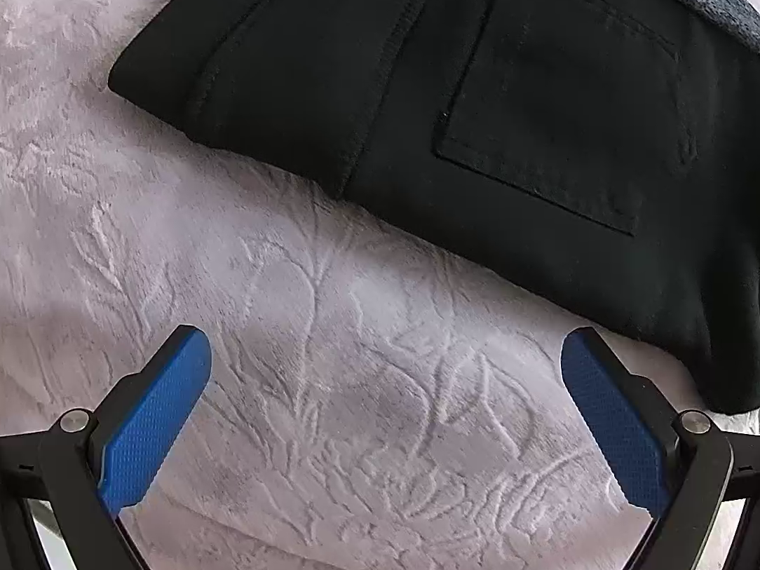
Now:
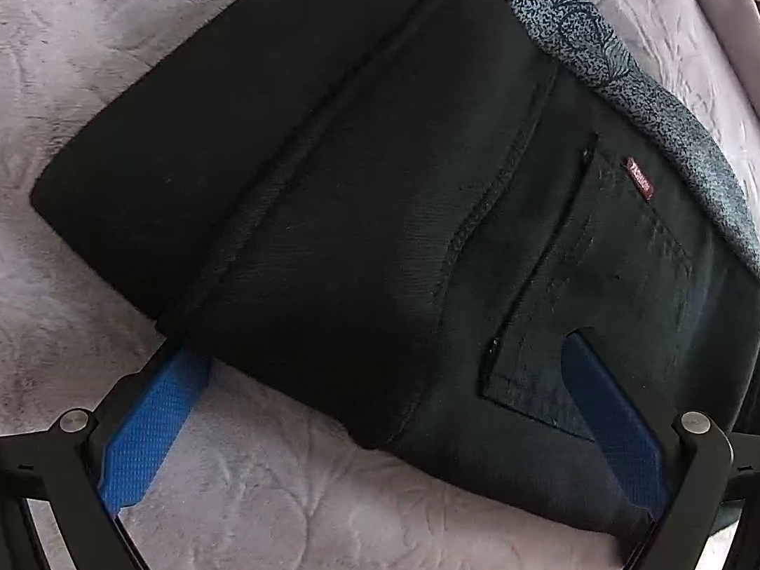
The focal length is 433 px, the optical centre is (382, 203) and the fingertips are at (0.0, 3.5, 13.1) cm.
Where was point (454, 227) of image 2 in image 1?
[385, 36]
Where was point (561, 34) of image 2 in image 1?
out of view
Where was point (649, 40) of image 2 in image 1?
out of view
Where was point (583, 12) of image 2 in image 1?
out of view
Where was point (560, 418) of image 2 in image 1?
[542, 189]
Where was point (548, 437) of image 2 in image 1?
[530, 205]
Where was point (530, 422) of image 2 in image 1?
[503, 186]
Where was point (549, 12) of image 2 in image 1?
out of view
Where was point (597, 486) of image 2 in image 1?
[615, 274]
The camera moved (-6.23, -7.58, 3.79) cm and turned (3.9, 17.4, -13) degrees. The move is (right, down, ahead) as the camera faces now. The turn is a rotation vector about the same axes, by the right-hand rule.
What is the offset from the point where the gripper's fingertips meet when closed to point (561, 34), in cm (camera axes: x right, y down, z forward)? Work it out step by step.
In image 1: out of view, so can't triangulate
Estimated depth ≈ 18.4 cm
Right of the camera ≈ 8.6 cm
Down from the camera ≈ -8.1 cm
Offset = (right, down, depth) − fingertips = (8.6, -8.1, 18.4) − (0.0, 3.5, 13.1) = (8.6, -11.6, 5.3) cm
If I closed now, would that point be between the fingertips? no
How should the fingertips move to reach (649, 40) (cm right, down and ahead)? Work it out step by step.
In image 1: out of view, so can't triangulate
Estimated depth ≈ 24.3 cm
Right of the camera ≈ 18.6 cm
Down from the camera ≈ -11.3 cm
Offset = (right, down, depth) − fingertips = (18.6, -11.3, 24.3) − (0.0, 3.5, 13.1) = (18.6, -14.8, 11.2) cm
If I closed now, would that point be between the fingertips? no
